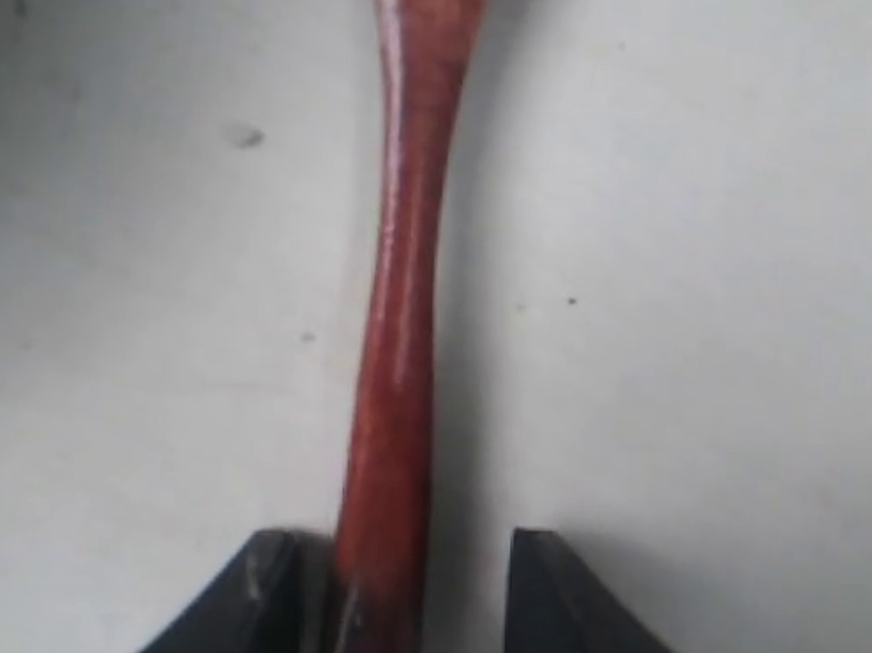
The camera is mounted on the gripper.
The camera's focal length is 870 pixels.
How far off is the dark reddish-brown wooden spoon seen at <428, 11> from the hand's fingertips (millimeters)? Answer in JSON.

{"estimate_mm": 75}

